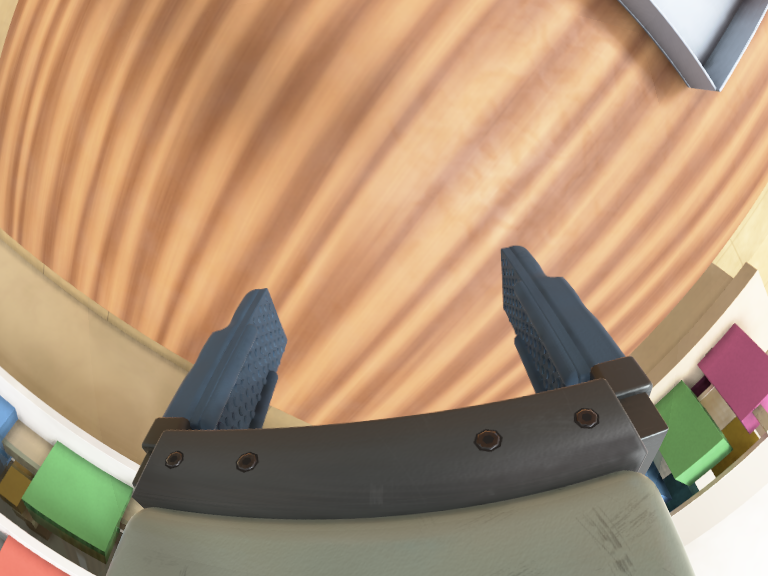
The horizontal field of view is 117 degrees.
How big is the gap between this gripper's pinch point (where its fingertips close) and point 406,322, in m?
0.245

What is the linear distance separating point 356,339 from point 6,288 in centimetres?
185.5

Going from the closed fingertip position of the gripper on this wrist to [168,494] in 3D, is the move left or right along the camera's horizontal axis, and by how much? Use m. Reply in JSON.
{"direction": "left", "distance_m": 0.042}

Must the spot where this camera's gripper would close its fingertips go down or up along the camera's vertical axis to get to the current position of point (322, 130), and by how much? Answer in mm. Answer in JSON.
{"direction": "up", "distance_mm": 139}

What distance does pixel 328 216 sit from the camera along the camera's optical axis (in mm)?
339

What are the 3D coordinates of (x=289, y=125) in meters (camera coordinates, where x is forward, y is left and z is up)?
(0.298, 0.082, 0.140)

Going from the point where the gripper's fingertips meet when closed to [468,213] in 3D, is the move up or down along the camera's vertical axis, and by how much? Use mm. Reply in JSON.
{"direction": "up", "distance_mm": 72}

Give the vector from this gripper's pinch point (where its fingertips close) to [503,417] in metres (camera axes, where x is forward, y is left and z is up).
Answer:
(-0.093, -0.020, -0.019)

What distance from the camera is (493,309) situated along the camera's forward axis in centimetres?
38.6

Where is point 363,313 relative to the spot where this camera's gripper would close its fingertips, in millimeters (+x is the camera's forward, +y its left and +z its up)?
(237, 22, -23)

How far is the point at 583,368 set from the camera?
0.258 feet

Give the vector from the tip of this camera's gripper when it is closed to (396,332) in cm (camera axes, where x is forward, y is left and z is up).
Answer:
(24.8, -1.2, -4.4)

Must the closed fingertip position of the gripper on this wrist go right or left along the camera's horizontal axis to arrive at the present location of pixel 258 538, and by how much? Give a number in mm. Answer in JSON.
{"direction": "left", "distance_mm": 20}

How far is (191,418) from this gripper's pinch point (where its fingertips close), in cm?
9.0

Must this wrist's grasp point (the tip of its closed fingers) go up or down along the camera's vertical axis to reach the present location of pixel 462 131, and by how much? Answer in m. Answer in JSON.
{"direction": "up", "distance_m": 0.138}

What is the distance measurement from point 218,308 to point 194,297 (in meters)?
0.031

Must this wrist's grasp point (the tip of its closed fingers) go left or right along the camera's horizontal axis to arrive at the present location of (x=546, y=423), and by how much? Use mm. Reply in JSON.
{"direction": "right", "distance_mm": 26}

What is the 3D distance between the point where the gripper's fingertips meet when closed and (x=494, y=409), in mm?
94

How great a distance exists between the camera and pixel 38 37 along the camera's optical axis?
224 millimetres

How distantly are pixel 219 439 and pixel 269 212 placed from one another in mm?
298
